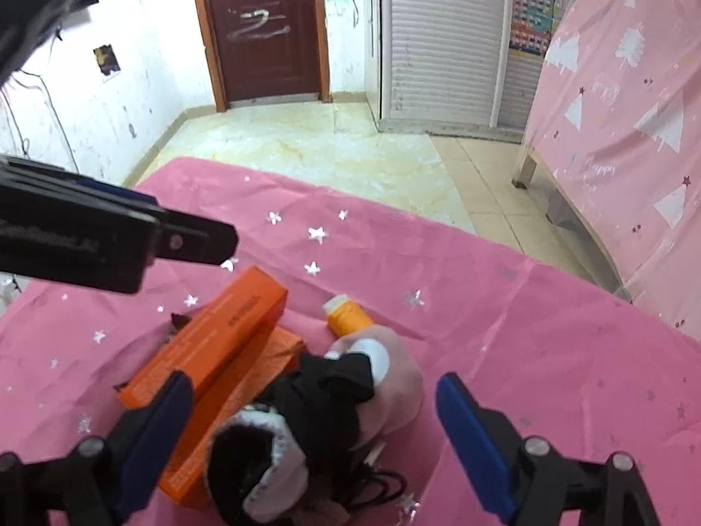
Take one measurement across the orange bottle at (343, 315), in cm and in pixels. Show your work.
True size ≈ 2.0 cm
Opposite edges: (326, 323), (362, 308)
Apparent size = sqrt((362 - 326)^2 + (323 - 308)^2) = 39 px
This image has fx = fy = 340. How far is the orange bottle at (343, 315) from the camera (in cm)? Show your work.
Depth = focal length * true size / apparent size = 340 * 2.0 / 39 = 17.4 cm
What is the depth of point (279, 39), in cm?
199.5
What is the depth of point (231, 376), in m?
0.143
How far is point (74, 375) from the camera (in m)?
0.171
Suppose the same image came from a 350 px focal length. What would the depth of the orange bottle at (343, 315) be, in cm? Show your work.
Depth = focal length * true size / apparent size = 350 * 2.0 / 39 = 17.9 cm
